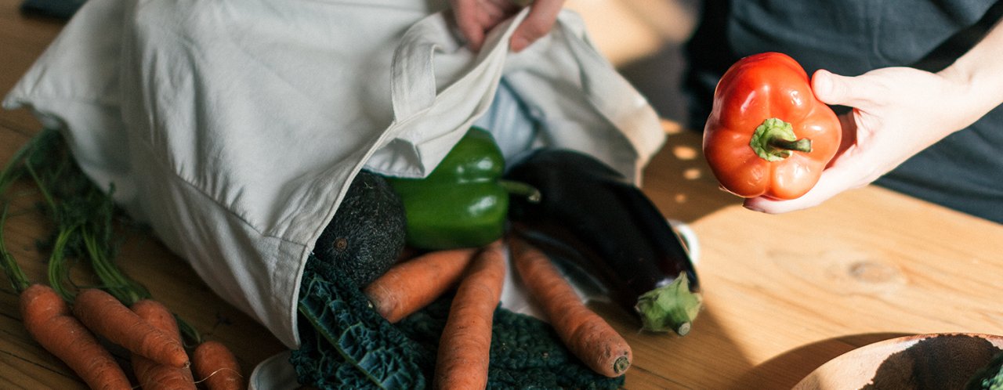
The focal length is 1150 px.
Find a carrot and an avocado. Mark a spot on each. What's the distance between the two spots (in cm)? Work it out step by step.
Carrot: pixel (570, 313), depth ≈ 78.7 cm
Avocado: pixel (363, 231), depth ≈ 75.4 cm
Difference in the image plane ≈ 15.0 cm
Depth difference = 78.7 - 75.4 = 3.3 cm
Total distance = √(difference in the image plane² + depth difference²) = √(15.0² + 3.3²) = 15.4 cm
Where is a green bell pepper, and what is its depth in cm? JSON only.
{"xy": [459, 196], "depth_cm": 82.9}
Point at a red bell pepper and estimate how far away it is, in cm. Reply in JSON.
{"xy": [769, 129], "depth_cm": 65.8}
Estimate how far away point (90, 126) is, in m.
0.856
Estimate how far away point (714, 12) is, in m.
1.003
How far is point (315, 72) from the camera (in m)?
0.778
